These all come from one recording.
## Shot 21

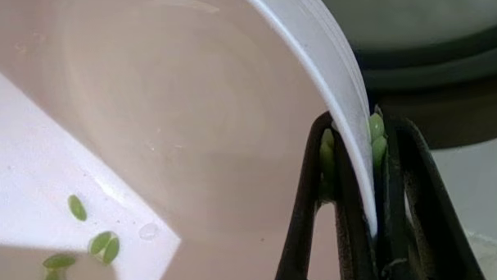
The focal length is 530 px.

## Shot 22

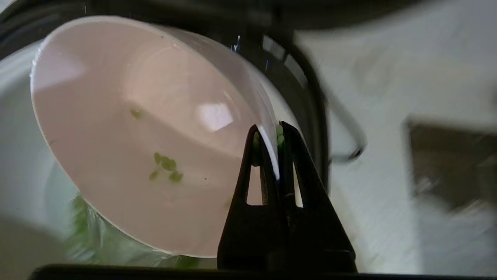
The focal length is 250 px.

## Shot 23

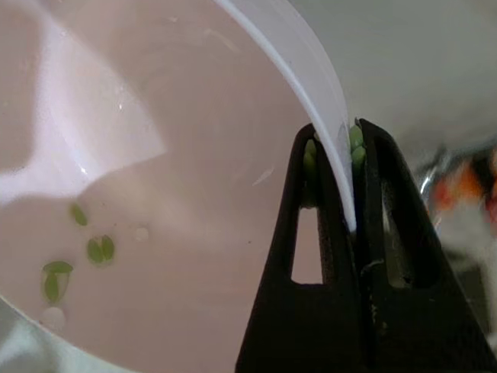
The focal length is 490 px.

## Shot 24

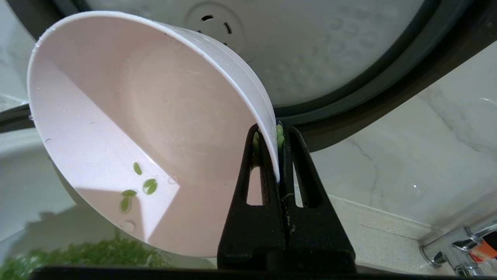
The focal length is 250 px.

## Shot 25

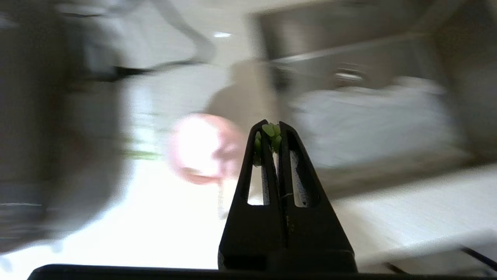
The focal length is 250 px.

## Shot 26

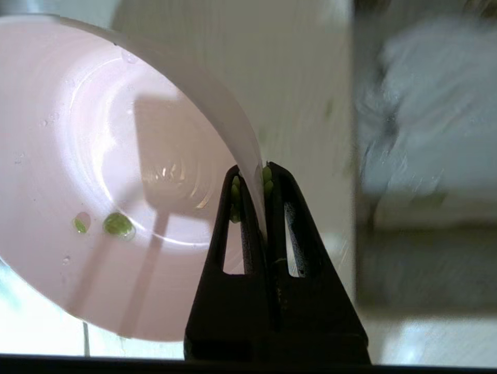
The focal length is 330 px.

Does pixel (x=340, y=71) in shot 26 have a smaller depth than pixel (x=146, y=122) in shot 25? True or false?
true

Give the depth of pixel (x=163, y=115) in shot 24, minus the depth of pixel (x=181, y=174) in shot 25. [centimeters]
-27.8

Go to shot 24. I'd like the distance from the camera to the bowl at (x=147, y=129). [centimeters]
19.4

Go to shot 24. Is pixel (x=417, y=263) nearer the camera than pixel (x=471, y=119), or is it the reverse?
pixel (x=471, y=119)

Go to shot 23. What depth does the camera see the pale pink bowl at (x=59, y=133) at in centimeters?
19.3

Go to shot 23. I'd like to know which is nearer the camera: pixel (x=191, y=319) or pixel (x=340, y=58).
pixel (x=191, y=319)

